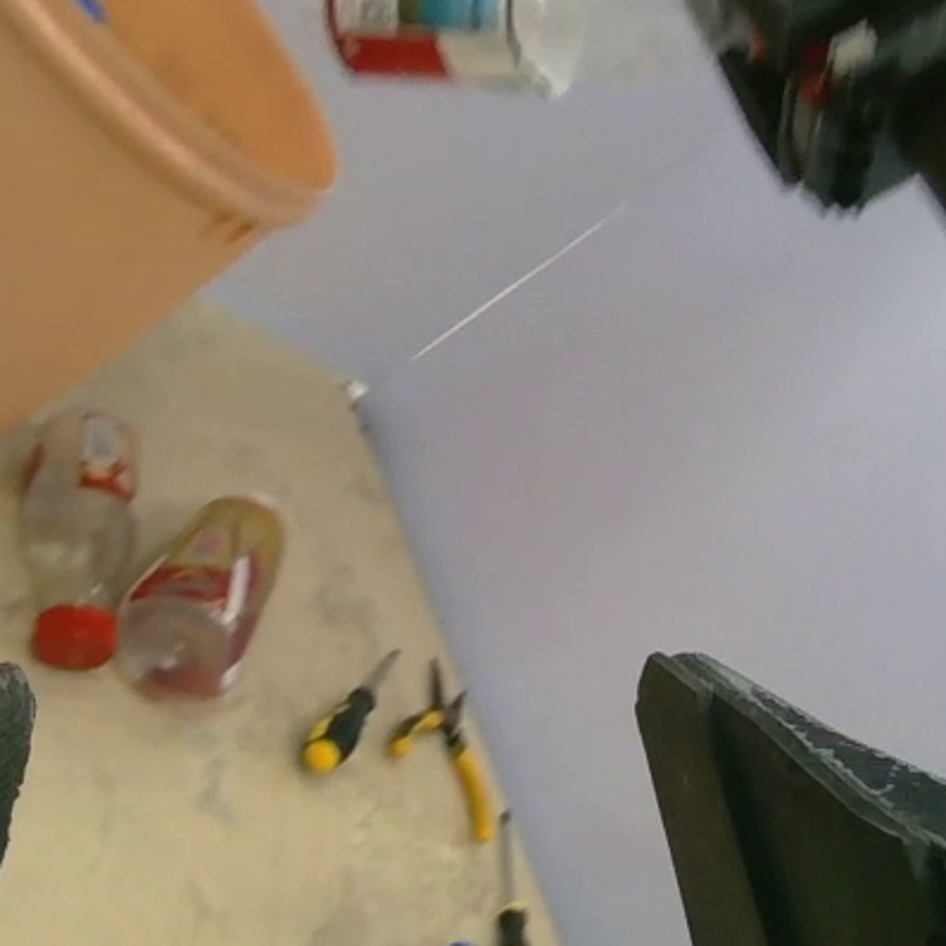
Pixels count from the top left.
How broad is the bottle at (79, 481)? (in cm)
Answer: My estimate is 5.7 cm.
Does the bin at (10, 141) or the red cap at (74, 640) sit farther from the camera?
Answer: Probably the red cap.
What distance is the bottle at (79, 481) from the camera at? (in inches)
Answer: Its depth is about 21.4 in.
